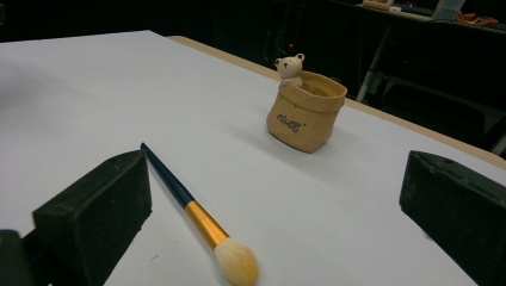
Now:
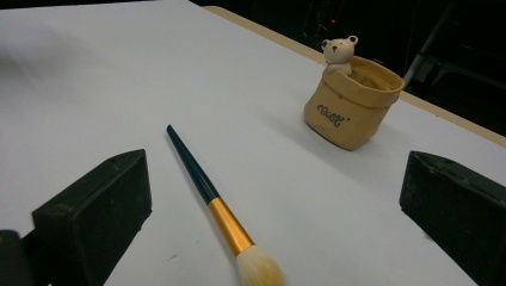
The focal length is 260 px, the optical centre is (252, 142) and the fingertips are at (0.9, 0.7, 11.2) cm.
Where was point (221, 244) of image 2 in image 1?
[199, 242]
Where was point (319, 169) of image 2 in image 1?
[283, 171]
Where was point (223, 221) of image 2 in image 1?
[200, 220]
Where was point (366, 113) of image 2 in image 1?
[319, 118]
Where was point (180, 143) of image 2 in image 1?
[154, 157]
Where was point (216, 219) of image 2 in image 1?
[193, 220]
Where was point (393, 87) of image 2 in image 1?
[338, 94]
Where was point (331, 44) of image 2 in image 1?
[282, 62]
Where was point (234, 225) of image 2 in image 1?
[210, 223]
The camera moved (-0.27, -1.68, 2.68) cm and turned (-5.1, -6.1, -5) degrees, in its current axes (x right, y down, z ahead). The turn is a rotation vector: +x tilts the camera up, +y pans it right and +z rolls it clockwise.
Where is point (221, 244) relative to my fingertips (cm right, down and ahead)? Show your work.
Match in image 1: (199, 242)
Lens distortion: small
Without the rotation = (199, 242) rotated by (5.1, 6.1, 5) degrees = (221, 211)
Parallax in y = 211 - 244 = -33 px
Pixels from centre = 211 - 142 = 69 px
Depth = (focal length · move down - pixels from centre · move ahead) / parallax = (260 · (-1.68) - 69 · 2.68) / (-33) = (-436.8 - 184.92) / (-33) = -621.72 / (-33) = 18.8 cm
Right of the camera = (x - centre x) · depth / focal length = (221 - 252) · 18.8 / 260 = -2.2 cm
Down from the camera = (y - centre y) · depth / focal length = (244 - 142) · 18.8 / 260 = 7.4 cm
From the fingertips = (right, down, depth) - fingertips = (-2.2, 7.4, 18.8) - (0.9, 0.7, 11.2) = (-3.1, 6.7, 7.6) cm
Between the fingers? no
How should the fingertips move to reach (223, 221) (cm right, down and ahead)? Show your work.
Match in image 1: (200, 220)
Lens distortion: small
Without the rotation = (200, 220) rotated by (5.1, 6.1, 5) degrees = (224, 191)
Parallax in y = 191 - 221 = -30 px
Pixels from centre = 191 - 142 = 49 px
Depth = (focal length · move down - pixels from centre · move ahead) / parallax = (260 · (-1.68) - 49 · 2.68) / (-30) = (-436.8 - 131.32) / (-30) = -568.12 / (-30) = 18.9 cm
Right of the camera = (x - centre x) · depth / focal length = (223 - 252) · 18.9 / 260 = -2.1 cm
Down from the camera = (y - centre y) · depth / focal length = (221 - 142) · 18.9 / 260 = 5.7 cm
From the fingertips = (right, down, depth) - fingertips = (-2.1, 5.7, 18.9) - (0.9, 0.7, 11.2) = (-3.0, 5.0, 7.7) cm
Between the fingers? no
